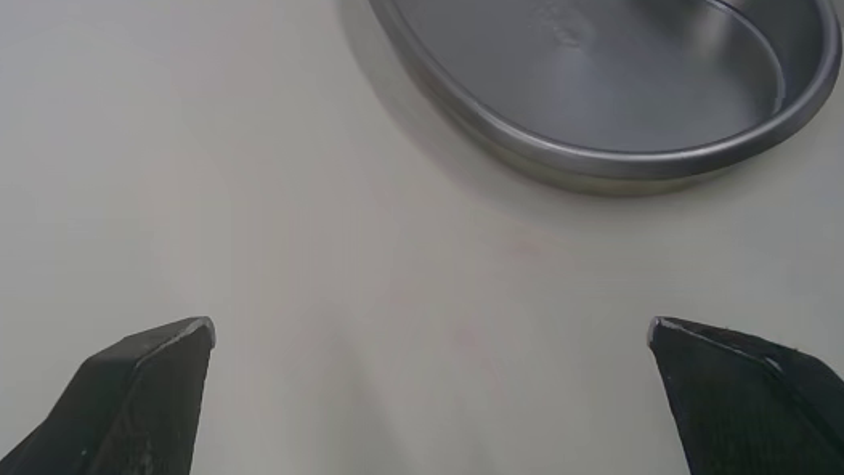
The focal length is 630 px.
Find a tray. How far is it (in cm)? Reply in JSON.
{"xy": [623, 40], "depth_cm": 20.5}
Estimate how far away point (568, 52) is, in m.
0.206
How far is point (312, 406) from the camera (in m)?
0.163
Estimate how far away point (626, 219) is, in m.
0.178
